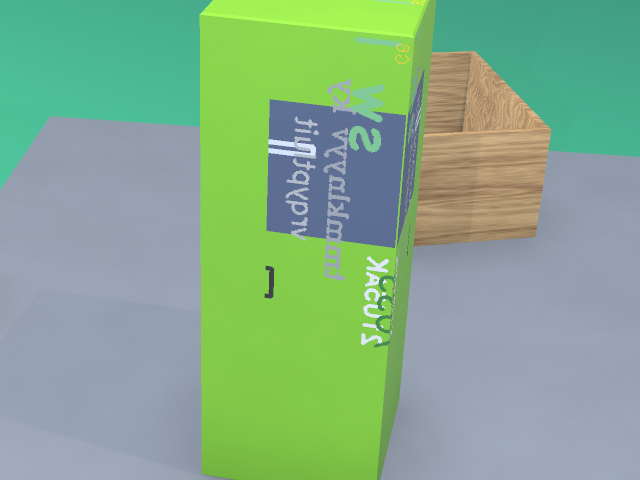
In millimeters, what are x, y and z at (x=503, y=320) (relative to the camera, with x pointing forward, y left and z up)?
(615, -93, -41)

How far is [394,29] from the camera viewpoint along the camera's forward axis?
0.397m

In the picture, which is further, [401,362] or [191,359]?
[191,359]

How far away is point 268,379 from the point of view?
18.48 inches

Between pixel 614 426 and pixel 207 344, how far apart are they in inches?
7.67

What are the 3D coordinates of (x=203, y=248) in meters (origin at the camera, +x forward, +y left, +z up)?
(0.447, 0.043, -0.003)

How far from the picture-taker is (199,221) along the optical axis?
0.693 m

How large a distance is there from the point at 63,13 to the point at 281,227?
2.058 ft

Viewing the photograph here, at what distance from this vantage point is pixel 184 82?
88.0cm

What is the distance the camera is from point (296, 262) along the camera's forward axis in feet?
1.450

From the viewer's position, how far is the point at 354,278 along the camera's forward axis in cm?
44.0

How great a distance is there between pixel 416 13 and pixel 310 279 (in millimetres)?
104

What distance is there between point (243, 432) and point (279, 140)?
130mm

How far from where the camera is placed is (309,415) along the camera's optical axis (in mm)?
474

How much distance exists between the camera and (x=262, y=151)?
0.423m

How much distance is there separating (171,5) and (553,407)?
0.602m

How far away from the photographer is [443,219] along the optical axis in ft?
2.212

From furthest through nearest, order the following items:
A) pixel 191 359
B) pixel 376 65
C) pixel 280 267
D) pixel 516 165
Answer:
pixel 516 165, pixel 191 359, pixel 280 267, pixel 376 65

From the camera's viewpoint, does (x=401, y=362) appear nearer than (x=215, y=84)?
No

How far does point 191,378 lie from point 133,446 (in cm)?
5.5

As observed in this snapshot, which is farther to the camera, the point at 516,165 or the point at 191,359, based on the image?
the point at 516,165

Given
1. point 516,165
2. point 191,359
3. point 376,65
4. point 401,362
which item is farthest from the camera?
point 516,165

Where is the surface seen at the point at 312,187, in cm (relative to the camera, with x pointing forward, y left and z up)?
(42.6, 0.3, 1.9)
